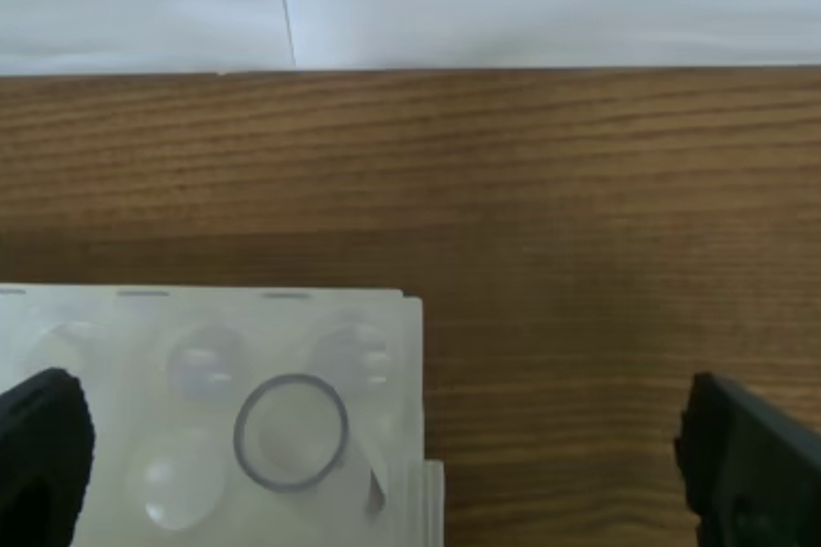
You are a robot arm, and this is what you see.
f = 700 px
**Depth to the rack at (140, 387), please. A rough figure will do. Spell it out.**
one hundred forty-six millimetres

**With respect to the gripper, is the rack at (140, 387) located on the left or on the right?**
left

